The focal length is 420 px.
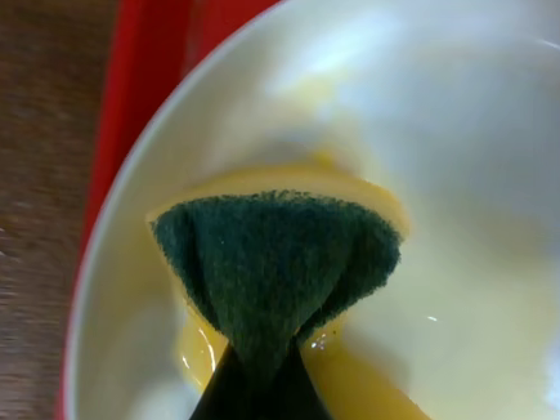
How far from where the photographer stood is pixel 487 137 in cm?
11.2

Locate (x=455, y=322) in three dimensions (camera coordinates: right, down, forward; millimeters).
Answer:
(46, 30, 111)

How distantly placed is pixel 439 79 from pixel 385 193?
3.3 cm

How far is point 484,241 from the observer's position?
0.370ft

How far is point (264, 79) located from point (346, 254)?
0.047 meters

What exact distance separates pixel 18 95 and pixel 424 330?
0.122 m

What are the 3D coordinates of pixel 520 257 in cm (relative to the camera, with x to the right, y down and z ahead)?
(6.5, 1.3, 11.4)

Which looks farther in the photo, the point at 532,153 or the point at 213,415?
the point at 532,153

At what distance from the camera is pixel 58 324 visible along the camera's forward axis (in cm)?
10.5

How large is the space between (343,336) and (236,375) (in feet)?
0.136

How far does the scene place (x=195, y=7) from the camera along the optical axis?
0.110 metres

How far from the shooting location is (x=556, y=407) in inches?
4.48

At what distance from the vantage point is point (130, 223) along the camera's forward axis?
0.323ft

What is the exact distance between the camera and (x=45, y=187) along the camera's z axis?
10.6 centimetres

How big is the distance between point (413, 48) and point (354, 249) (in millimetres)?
55

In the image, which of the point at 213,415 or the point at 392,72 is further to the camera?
the point at 392,72

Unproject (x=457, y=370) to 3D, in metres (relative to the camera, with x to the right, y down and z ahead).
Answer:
(0.047, 0.042, 0.111)

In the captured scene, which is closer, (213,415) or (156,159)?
(213,415)

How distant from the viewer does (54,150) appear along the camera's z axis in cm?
10.6

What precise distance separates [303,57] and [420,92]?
1.27 inches

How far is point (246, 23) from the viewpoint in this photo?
111 millimetres
